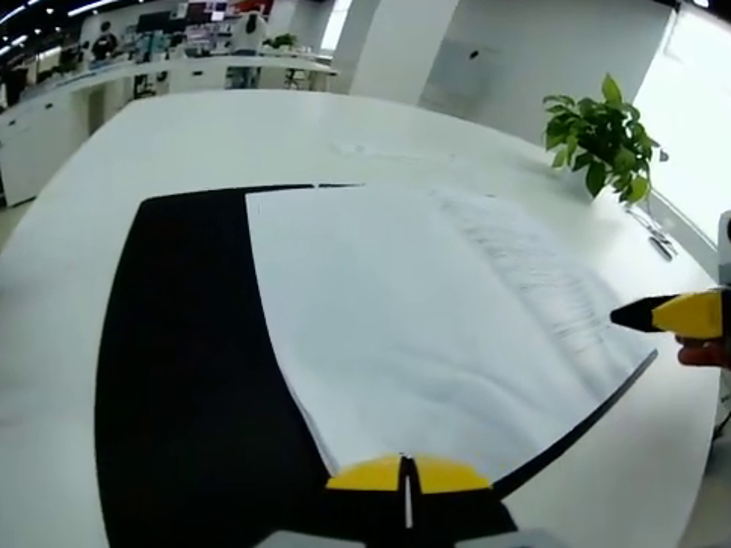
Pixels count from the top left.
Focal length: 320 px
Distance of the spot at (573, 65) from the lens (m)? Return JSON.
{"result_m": 1.838}
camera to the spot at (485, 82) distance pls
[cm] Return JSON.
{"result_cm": 261.9}
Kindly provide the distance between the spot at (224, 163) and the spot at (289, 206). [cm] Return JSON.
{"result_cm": 13.6}
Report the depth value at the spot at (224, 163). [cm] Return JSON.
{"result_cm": 34.3}
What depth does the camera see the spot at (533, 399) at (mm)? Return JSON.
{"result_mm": 164}
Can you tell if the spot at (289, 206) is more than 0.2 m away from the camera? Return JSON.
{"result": true}
